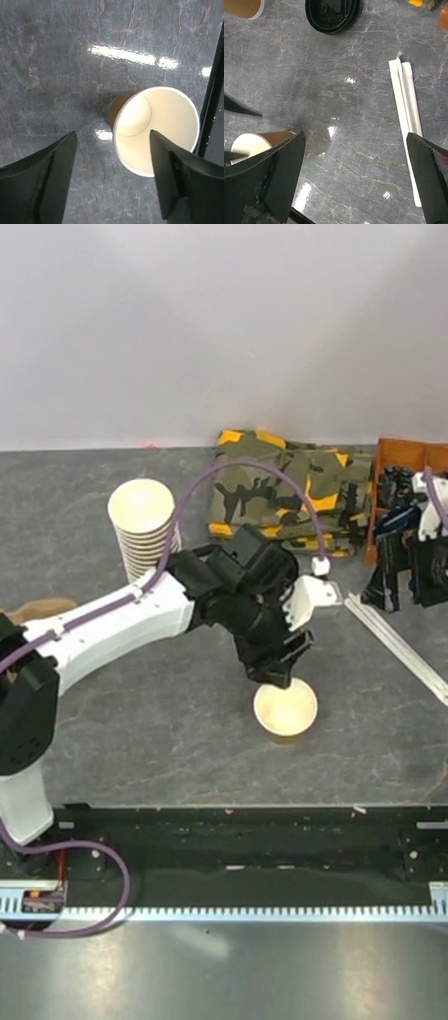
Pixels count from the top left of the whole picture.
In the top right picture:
Input: I want to know the distance between the gripper fingertips and the cup at column 249, row 142. (in cm) Digits only.
Output: 20.8
Input: Does the hand's line of travel pass the loose black lid at column 332, row 14 at a distance of 2 cm or less?
Output: no
Input: How far forward of the tool tip is the loose black lid at column 332, row 14, along the tool axis? (in cm) Digits only.
Output: 24.3
